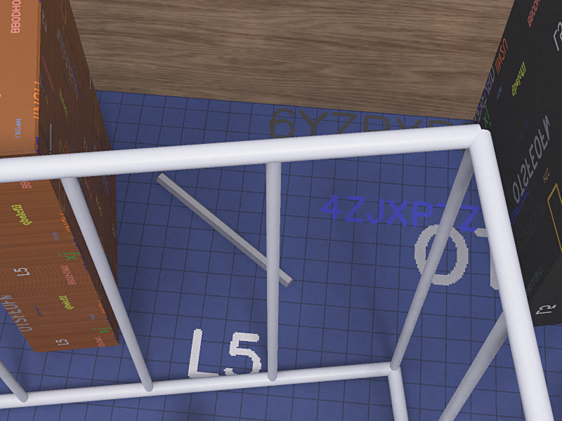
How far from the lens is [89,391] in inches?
16.14

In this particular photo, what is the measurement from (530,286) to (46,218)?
201mm

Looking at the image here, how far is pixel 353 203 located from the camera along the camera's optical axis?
0.460m

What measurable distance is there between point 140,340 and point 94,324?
0.033 metres

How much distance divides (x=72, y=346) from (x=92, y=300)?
5.3 centimetres

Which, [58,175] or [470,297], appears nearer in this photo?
[58,175]

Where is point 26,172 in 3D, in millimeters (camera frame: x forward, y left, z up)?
(239, 63, 9)

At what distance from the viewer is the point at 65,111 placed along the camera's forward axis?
13.08 inches

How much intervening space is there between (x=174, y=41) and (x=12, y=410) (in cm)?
90.9

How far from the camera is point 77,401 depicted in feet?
1.347

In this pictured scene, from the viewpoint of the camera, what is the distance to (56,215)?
1.023ft

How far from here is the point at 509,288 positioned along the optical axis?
0.740ft

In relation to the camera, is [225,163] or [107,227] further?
[107,227]

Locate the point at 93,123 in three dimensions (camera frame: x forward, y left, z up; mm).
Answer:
(399, 77, 36)

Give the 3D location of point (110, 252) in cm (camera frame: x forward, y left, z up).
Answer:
(42.2, 7.4, -1.8)

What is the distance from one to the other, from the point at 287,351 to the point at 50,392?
103 mm

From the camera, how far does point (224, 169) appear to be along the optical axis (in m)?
0.468

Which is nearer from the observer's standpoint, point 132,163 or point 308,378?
point 132,163

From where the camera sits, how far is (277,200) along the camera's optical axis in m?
0.265

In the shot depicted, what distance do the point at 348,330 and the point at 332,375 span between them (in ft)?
0.083

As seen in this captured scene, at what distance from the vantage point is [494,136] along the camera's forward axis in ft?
1.410
